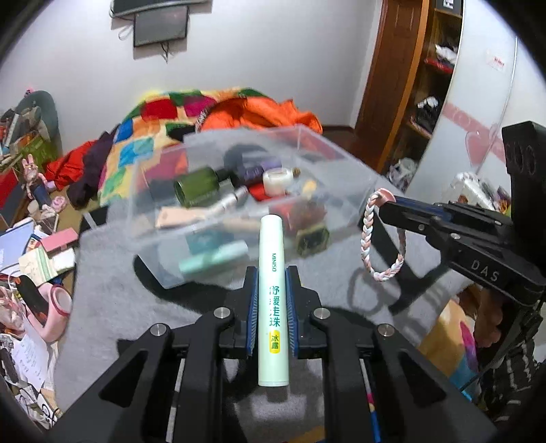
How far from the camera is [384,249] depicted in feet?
0.779

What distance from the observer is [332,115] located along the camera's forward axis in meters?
2.185

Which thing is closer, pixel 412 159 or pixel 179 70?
pixel 179 70

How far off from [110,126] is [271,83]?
1463 millimetres

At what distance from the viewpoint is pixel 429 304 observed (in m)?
0.178

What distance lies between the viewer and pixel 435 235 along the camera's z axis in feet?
0.348

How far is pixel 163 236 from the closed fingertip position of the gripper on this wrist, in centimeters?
8.4

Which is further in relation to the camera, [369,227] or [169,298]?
[169,298]

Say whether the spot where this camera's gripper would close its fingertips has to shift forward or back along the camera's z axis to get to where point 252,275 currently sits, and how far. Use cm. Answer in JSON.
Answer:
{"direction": "back", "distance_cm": 2.0}

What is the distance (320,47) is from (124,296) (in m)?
2.259

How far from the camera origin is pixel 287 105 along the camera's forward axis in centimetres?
71.7

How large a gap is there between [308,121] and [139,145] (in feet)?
1.879

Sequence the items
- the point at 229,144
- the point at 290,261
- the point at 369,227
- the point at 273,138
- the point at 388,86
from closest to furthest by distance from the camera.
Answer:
1. the point at 369,227
2. the point at 290,261
3. the point at 229,144
4. the point at 273,138
5. the point at 388,86

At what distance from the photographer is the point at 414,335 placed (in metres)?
0.152

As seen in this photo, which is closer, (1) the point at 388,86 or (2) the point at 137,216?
(2) the point at 137,216

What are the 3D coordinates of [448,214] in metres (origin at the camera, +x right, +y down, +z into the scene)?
(0.141, -0.004, 0.125)

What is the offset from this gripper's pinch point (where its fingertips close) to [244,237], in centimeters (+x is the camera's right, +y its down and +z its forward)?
(-2.5, -1.9, 5.3)

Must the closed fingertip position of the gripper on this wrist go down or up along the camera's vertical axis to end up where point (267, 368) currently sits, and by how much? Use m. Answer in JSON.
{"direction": "down", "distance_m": 0.035}

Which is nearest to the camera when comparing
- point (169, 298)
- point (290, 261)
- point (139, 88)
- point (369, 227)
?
point (369, 227)

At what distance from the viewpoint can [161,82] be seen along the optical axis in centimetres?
119.3

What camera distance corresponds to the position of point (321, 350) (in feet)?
0.215

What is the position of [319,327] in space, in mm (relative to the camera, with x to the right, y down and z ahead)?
(18, 42, 73)

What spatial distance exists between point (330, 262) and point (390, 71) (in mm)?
2343

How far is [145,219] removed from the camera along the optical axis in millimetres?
195

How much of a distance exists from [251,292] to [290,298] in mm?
19

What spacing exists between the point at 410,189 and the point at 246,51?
167.8 centimetres

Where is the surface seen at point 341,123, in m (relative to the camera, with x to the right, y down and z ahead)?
(0.845, -1.206, 2.328)
